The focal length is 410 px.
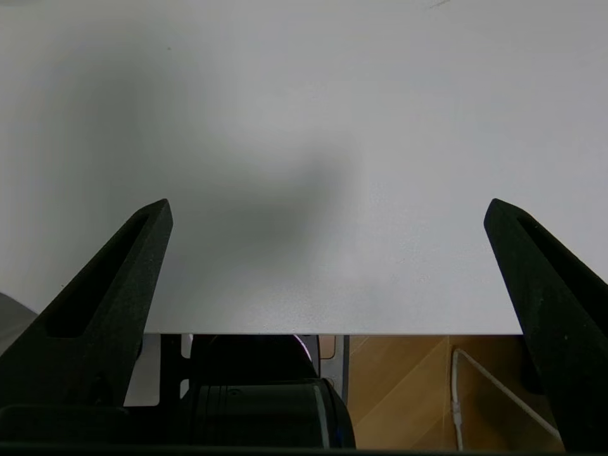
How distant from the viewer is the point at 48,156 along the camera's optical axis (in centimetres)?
20.3

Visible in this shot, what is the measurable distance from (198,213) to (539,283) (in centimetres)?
16.5

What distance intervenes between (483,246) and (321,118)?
11.9 centimetres

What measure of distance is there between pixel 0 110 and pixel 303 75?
154 mm

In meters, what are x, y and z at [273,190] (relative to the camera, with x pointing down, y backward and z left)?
(-0.020, -0.220, 0.016)

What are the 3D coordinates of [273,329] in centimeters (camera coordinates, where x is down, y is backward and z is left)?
(5.5, -22.3, 1.7)

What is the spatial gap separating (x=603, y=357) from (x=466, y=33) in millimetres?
213

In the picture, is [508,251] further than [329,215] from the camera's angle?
No

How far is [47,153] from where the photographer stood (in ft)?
0.666

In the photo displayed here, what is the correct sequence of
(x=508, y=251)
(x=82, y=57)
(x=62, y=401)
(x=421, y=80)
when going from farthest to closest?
(x=421, y=80) > (x=82, y=57) > (x=508, y=251) > (x=62, y=401)

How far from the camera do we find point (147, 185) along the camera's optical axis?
21.1 cm

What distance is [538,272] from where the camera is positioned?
9.2 centimetres

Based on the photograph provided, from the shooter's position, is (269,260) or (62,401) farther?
(269,260)

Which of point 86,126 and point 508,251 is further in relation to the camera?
point 86,126

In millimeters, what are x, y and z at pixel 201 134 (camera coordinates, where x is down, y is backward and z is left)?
(-49, -214, 54)

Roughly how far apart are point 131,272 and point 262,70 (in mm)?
160

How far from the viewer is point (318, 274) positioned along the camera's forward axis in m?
0.226

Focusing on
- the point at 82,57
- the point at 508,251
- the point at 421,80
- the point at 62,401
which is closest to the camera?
the point at 62,401

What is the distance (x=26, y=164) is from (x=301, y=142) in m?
0.141

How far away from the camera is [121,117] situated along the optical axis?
20.8 cm

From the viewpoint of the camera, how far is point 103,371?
74mm

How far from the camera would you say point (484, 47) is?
0.772 ft

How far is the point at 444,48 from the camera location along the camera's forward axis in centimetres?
23.2
